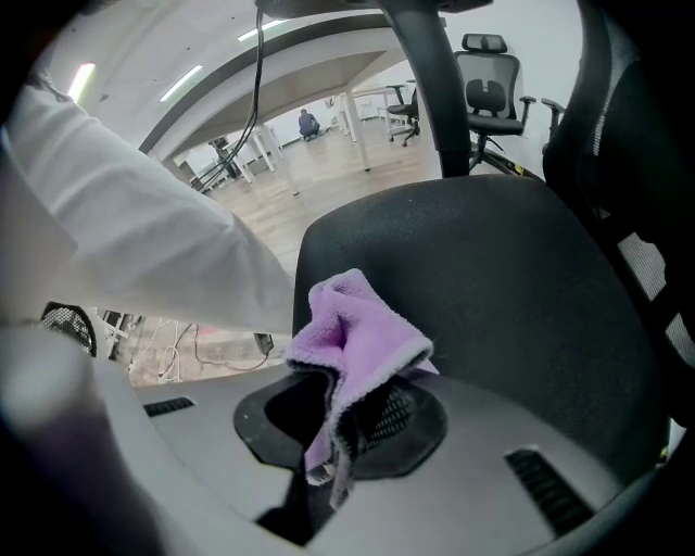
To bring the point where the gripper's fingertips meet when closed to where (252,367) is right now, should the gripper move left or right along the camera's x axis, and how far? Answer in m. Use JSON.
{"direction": "left", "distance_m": 0.392}

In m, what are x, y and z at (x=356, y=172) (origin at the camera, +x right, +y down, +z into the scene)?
(0.072, -0.954, 1.371)

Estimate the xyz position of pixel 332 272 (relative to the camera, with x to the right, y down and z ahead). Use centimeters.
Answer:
(-1.5, -0.3, 15.6)

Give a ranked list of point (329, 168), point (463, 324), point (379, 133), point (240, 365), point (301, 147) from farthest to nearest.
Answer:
point (301, 147)
point (379, 133)
point (329, 168)
point (240, 365)
point (463, 324)

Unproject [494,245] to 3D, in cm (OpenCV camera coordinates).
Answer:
(13.5, -2.8, 12.2)

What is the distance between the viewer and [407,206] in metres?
0.165

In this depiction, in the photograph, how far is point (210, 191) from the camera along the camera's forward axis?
137.86 inches

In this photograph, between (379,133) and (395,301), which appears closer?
(395,301)

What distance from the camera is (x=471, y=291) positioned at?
0.111m

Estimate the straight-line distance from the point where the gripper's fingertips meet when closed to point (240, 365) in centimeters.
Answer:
75.3

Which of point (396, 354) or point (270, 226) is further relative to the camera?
point (270, 226)

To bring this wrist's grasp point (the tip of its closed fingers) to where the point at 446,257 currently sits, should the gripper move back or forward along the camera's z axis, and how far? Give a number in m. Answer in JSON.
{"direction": "forward", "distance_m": 0.023}

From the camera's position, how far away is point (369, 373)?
0.244 feet

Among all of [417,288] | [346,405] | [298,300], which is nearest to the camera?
[346,405]

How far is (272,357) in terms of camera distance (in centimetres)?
57.8

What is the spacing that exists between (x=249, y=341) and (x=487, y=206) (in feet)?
2.852

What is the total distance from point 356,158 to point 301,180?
2.172 ft

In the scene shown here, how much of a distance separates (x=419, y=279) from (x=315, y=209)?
120.0cm

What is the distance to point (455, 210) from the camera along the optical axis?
15.0 centimetres

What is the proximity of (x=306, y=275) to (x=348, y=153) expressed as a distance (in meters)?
2.192

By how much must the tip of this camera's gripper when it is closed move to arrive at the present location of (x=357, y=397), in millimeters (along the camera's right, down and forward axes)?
(11, 8, -36)

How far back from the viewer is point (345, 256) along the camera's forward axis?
0.159m

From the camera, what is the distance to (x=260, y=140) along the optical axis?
2093 millimetres

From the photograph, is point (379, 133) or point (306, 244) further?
point (379, 133)

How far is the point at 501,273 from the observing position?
11.0 centimetres

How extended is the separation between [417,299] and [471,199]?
142mm

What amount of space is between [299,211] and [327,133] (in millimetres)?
3331
